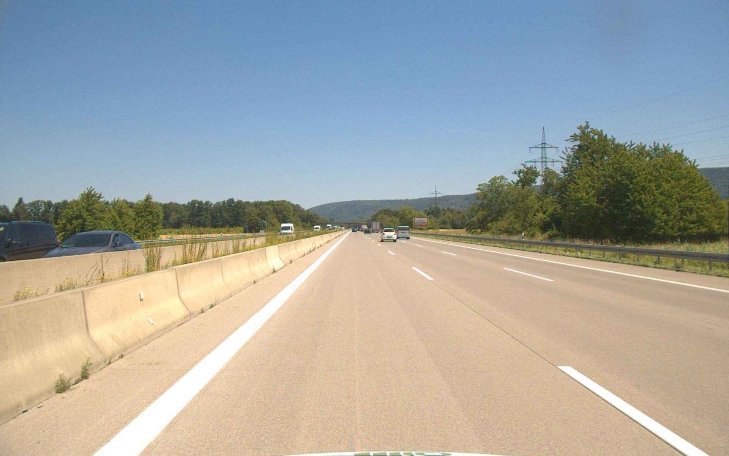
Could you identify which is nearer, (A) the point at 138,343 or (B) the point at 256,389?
(B) the point at 256,389

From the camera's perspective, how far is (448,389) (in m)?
5.82

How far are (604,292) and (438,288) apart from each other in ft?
13.2

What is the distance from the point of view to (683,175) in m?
55.3

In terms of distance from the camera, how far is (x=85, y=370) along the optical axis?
6159 mm

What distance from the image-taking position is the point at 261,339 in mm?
8327

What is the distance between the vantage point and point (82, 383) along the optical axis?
5958 millimetres

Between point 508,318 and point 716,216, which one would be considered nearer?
point 508,318

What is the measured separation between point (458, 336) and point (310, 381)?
3198mm

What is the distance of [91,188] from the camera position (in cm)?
6130

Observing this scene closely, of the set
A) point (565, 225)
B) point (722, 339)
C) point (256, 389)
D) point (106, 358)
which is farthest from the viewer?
point (565, 225)

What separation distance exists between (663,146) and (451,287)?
50.3 metres

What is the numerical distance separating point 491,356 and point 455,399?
199 centimetres

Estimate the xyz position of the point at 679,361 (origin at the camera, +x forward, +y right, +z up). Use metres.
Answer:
(7.18, 3.61, -1.52)

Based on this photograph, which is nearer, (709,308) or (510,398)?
(510,398)

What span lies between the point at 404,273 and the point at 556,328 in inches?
450

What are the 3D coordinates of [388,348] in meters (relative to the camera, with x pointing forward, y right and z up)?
(7.79, 0.23, -1.50)

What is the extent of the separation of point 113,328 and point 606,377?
561cm

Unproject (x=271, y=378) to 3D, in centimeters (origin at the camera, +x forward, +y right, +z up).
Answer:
(621, -100, -149)

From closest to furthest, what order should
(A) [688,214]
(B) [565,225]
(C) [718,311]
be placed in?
(C) [718,311] → (A) [688,214] → (B) [565,225]

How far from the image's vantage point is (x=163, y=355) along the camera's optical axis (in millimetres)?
7266

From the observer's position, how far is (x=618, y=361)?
720 cm

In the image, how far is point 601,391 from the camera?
581cm
